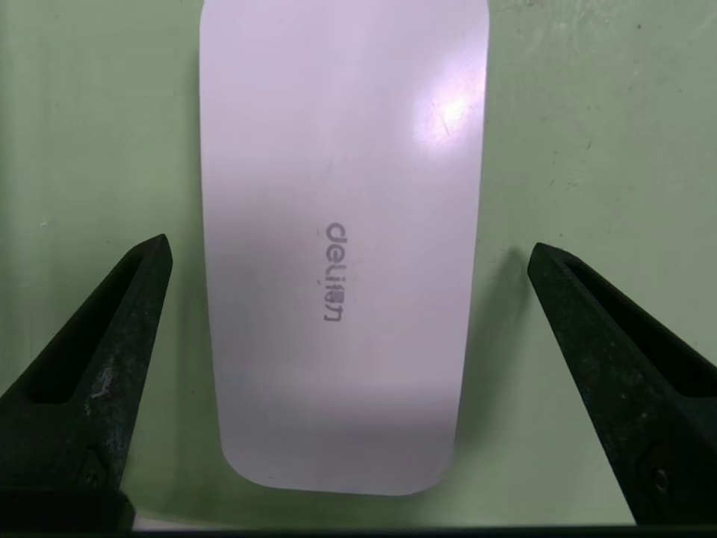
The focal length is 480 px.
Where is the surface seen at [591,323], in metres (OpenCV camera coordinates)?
(0.046, 0.011, 0.100)

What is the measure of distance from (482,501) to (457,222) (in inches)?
3.92

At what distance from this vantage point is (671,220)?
0.134 metres

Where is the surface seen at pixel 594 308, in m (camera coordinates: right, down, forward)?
(0.046, 0.008, 0.099)

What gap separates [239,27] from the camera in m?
0.100

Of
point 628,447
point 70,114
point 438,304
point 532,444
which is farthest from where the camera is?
point 532,444

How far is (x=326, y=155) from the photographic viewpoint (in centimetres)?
10.1

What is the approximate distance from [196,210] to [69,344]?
6.2cm

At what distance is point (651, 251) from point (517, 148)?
46 millimetres

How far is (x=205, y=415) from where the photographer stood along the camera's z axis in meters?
0.150

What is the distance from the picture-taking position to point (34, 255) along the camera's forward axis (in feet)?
0.452

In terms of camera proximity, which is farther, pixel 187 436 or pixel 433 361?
pixel 187 436

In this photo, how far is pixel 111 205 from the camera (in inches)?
5.31

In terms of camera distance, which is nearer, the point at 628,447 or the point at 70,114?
the point at 628,447

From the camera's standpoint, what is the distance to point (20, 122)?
0.422 ft

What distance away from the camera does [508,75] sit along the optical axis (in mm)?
126

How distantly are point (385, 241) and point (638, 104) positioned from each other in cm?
7.7

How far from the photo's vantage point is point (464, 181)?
10.3cm

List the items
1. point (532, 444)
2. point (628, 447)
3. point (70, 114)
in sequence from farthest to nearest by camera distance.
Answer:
point (532, 444) → point (70, 114) → point (628, 447)

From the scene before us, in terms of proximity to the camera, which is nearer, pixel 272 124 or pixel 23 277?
pixel 272 124

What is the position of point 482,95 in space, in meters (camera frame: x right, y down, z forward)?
(0.025, -0.035, 0.101)

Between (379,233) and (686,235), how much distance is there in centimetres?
8.8
